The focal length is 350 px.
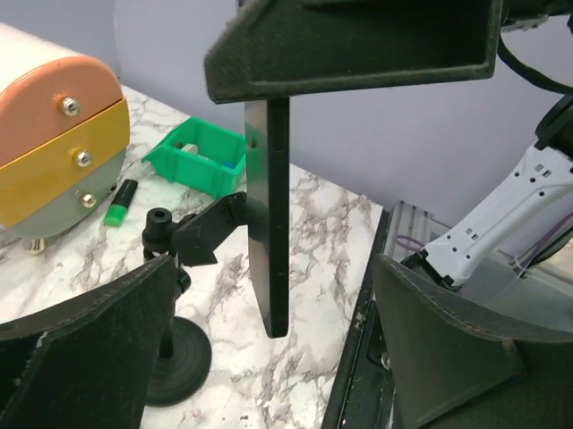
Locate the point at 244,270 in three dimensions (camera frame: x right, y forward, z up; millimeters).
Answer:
(-73, 571, -84)

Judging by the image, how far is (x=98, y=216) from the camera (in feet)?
1.850

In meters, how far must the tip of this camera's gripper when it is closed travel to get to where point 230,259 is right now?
0.442

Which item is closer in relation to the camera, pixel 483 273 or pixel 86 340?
pixel 86 340

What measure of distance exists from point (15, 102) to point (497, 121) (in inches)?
28.10

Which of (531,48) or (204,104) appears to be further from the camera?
(204,104)

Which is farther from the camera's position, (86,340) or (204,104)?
(204,104)

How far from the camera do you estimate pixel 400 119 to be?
69.2 centimetres

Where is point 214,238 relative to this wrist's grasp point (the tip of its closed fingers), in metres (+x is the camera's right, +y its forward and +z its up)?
(-0.047, 0.102, 0.005)

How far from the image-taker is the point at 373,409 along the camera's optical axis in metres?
0.472

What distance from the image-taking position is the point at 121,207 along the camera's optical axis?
56.8 centimetres

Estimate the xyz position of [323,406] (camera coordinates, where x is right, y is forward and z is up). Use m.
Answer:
(0.045, 0.459, -0.247)

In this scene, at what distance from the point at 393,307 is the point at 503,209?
38.0 centimetres

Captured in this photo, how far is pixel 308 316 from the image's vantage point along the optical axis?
21.47 inches

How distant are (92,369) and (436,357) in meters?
0.084

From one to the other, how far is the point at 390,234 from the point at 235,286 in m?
0.355

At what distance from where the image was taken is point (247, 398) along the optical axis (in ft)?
1.445

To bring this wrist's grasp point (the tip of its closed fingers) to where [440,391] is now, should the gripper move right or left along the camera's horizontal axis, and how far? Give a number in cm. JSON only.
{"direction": "right", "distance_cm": 4.3}

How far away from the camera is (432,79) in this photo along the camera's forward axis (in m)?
0.098

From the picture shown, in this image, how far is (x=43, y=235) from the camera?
46.5 cm

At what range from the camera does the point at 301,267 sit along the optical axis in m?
0.608

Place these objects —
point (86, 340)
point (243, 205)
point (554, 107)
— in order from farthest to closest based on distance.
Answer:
point (554, 107), point (243, 205), point (86, 340)

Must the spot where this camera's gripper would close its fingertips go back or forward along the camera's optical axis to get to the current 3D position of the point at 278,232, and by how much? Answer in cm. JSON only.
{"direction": "back", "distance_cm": 2.3}

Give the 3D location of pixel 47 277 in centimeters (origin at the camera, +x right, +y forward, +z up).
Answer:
(-33.0, 47.4, -8.0)

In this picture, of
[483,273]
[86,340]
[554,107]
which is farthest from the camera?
[483,273]

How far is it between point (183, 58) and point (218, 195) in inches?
14.06

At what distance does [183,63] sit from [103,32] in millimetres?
183
